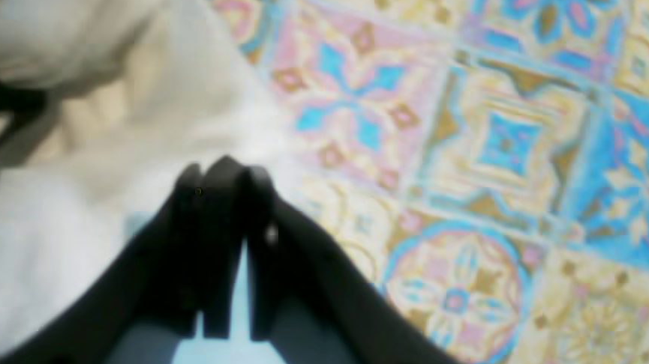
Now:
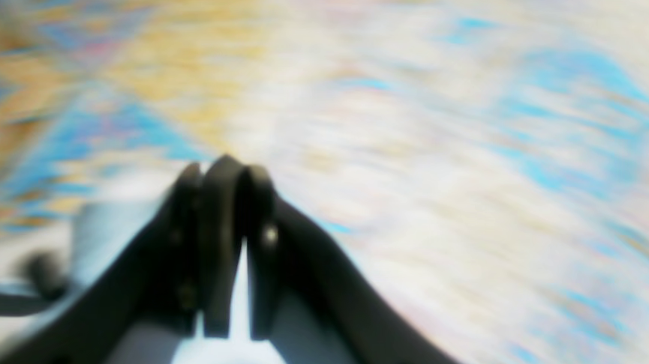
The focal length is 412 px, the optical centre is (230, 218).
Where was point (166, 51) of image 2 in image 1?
out of view
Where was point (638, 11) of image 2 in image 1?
out of view
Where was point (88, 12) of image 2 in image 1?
out of view
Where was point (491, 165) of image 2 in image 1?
out of view
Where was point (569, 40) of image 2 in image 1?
out of view
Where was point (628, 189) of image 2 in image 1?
out of view
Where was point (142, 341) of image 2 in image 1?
on the gripper
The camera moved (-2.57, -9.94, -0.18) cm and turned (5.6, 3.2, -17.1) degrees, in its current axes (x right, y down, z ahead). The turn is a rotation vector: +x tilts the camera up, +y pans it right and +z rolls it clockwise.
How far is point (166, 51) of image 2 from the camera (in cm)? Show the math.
Same point in image 1: out of view, so can't triangulate
Depth by eye ~ 20.8 cm
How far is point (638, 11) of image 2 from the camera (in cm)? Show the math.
Same point in image 1: out of view, so can't triangulate
Depth by eye ~ 23.9 cm
